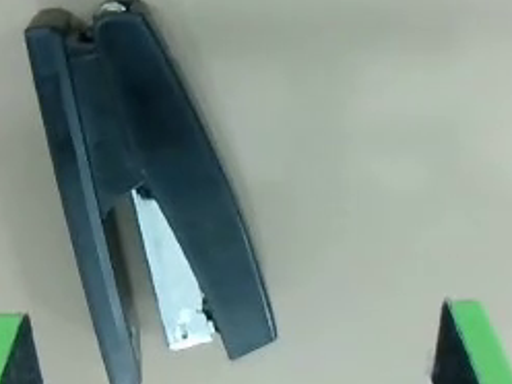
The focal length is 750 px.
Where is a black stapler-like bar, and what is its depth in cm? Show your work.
Position in the image: (126, 135)
Edges: (64, 210), (219, 165)
Span in pixels = √((219 - 64)² + (210 - 165)²) = 161 px
True span ≈ 4.4 cm
Depth = focal length · true span / span in pixels = 750 · 4.4 / 161 = 20.5 cm
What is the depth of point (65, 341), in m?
0.25
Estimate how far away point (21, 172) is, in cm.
22.9
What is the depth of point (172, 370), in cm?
25.4
